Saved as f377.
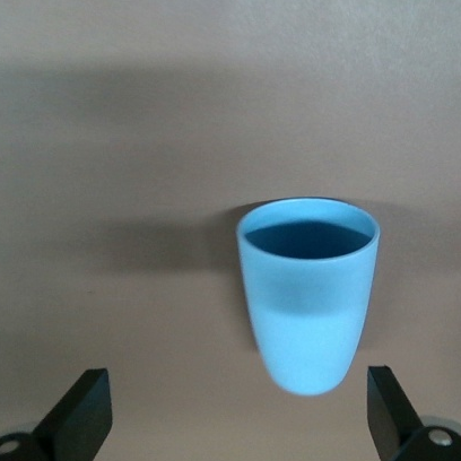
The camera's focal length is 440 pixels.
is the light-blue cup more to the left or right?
Right
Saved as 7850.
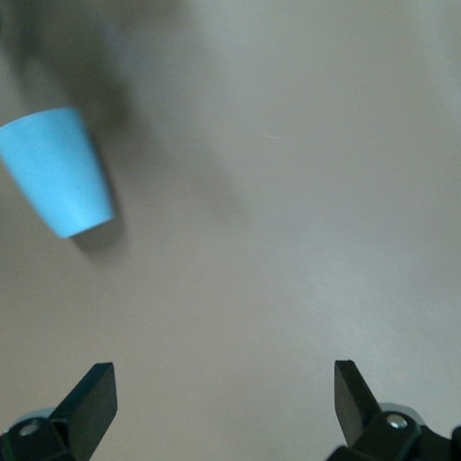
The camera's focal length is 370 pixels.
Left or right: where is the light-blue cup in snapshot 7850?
Left
